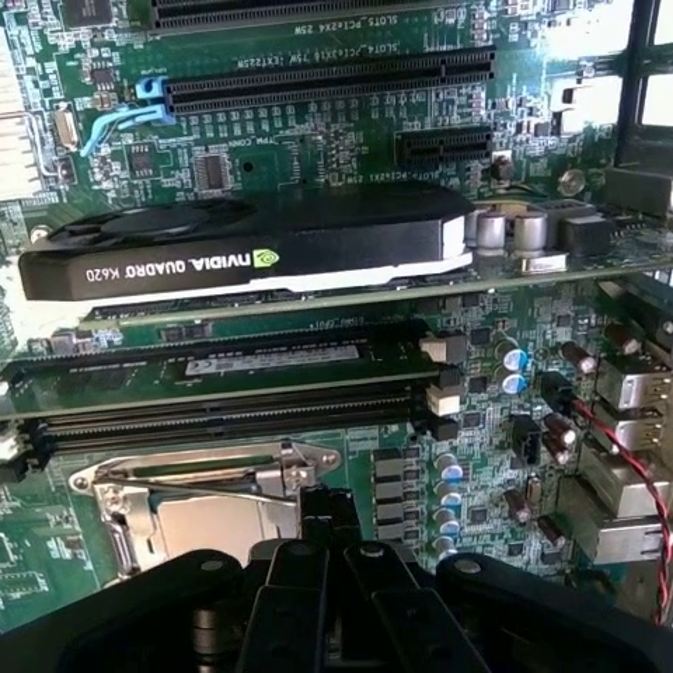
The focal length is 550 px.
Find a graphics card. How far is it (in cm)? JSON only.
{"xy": [356, 237], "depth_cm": 10.3}
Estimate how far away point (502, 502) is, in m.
0.221
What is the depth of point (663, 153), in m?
0.146
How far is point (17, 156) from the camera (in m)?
0.154
